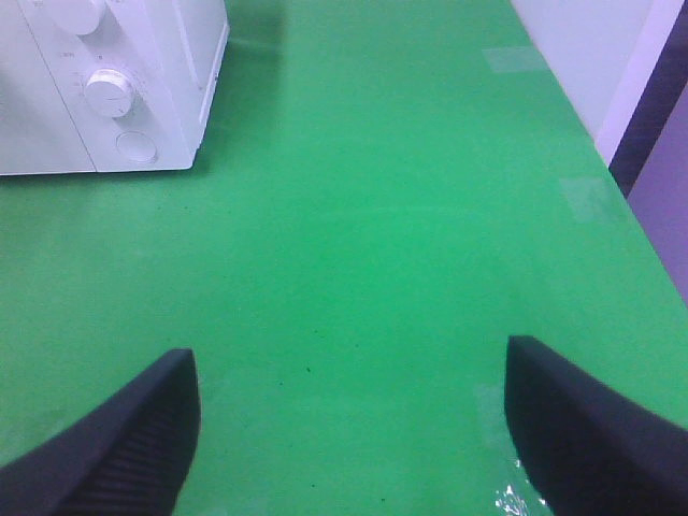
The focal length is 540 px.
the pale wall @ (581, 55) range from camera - 23.4 in
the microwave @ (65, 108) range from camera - 18.5 in
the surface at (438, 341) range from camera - 16.1 in
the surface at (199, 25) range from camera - 21.8 in
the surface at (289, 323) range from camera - 16.6 in
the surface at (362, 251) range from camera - 18.5 in
